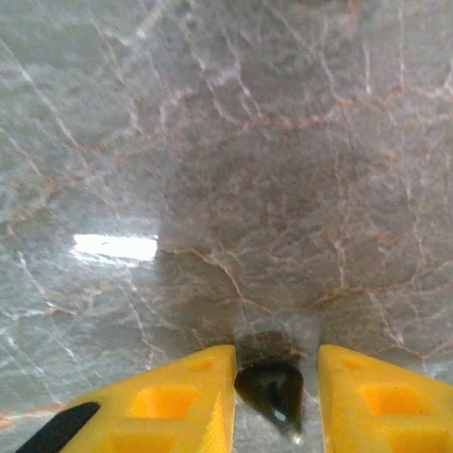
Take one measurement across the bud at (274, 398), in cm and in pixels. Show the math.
Actual size ≈ 1.3 cm
Endpoints: (261, 414), (298, 371)
Apparent size = √((298 − 261)² + (414 − 371)²) = 57 px
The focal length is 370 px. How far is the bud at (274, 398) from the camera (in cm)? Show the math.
Depth = focal length × actual size / apparent size = 370 × 1.3 / 57 = 8.4 cm
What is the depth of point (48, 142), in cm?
6.8
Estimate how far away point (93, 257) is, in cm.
7.9
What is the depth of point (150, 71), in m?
0.063
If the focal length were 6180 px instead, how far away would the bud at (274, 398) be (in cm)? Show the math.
Depth = focal length × actual size / apparent size = 6180 × 1.3 / 57 = 140.9 cm
